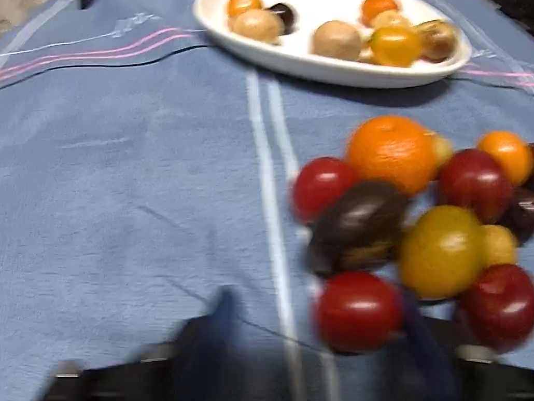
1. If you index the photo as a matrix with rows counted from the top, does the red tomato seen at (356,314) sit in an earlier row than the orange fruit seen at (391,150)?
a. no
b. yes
a
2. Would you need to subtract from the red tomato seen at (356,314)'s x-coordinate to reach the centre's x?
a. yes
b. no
a
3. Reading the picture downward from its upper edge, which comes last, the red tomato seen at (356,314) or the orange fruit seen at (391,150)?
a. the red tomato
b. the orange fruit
a
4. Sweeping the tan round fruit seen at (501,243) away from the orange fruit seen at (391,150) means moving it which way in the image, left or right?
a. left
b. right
b
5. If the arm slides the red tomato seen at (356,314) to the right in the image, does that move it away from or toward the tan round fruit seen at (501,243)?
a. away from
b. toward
b
